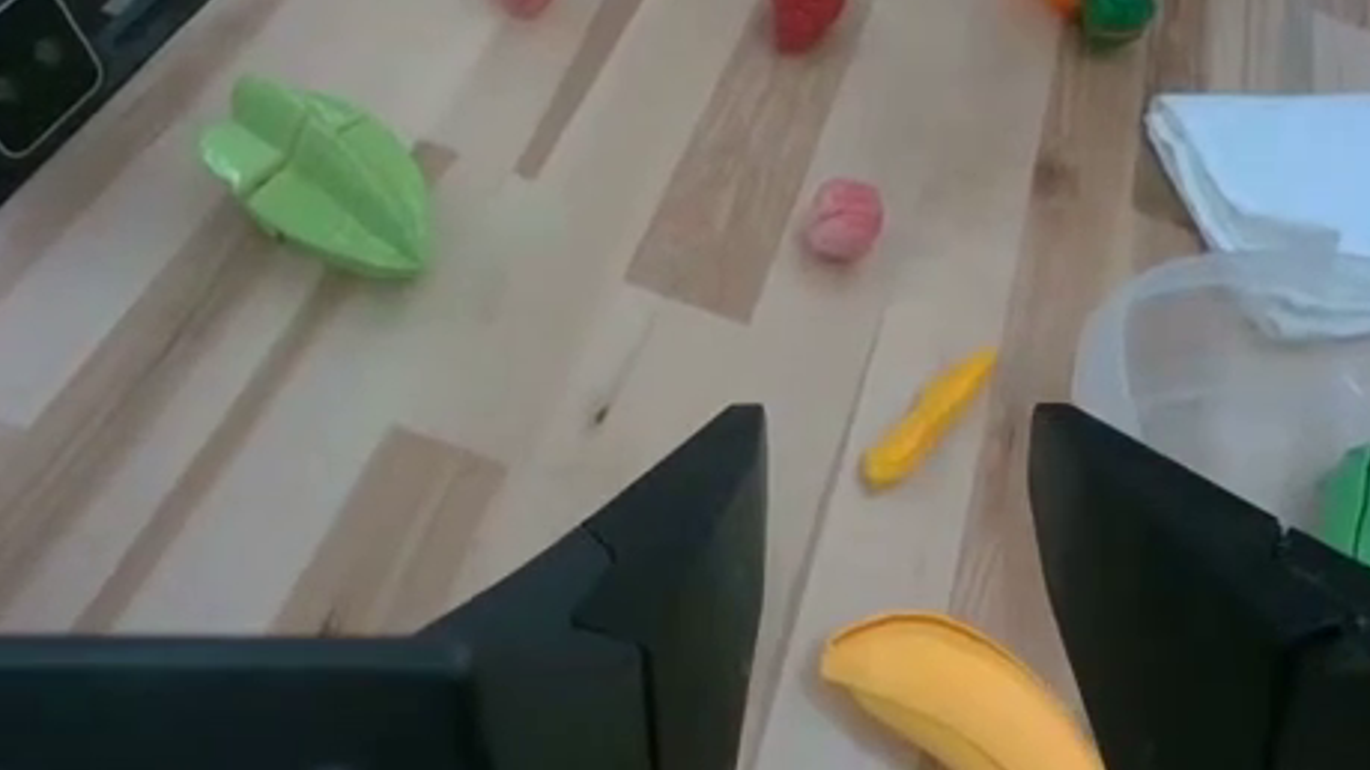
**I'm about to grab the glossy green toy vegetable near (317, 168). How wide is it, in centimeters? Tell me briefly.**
Just about 4.5cm.

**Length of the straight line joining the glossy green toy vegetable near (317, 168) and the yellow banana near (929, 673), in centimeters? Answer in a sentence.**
They're about 22.8cm apart.

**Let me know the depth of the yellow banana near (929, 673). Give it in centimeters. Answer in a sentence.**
Its depth is about 25.9cm.

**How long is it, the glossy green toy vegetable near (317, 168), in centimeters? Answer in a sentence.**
It comes to about 6.8cm.

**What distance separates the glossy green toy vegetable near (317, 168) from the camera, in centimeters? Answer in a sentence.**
That's 28.8cm.

